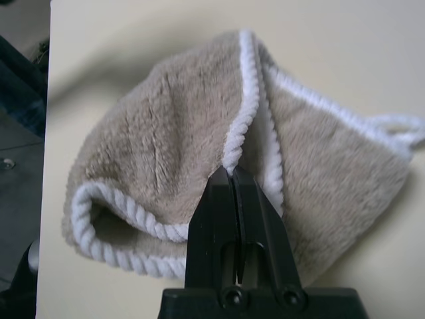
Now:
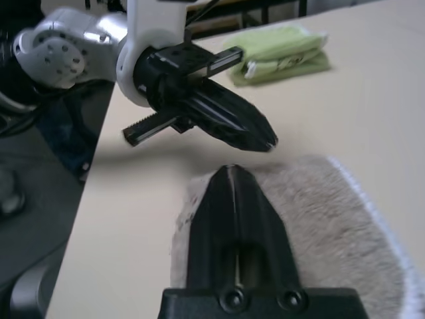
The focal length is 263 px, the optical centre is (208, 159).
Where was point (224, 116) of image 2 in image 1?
moved
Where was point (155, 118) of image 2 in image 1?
moved
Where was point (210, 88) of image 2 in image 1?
out of view
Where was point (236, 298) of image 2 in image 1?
on the gripper
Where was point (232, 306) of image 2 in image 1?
on the gripper
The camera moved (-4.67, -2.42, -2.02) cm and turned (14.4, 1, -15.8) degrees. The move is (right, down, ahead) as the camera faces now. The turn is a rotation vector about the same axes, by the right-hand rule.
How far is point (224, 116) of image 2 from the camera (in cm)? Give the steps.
Same point in image 1: it moved, so can't triangulate
Estimated depth ≈ 19.3 cm
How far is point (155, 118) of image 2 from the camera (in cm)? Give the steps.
Same point in image 1: it moved, so can't triangulate
Estimated depth ≈ 20.8 cm
